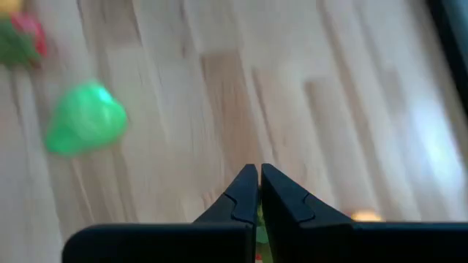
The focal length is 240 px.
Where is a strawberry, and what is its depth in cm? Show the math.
Pixel: (23, 48)
Opposite edges: (23, 14), (23, 64)
Size in pixels = 64 - 14 = 50 px
True size ≈ 3.5 cm
Distance = focal length * true size / size in pixels = 240 * 3.5 / 50 = 16.8 cm
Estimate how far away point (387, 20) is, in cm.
26.2
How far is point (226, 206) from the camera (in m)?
0.065
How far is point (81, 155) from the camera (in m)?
0.182
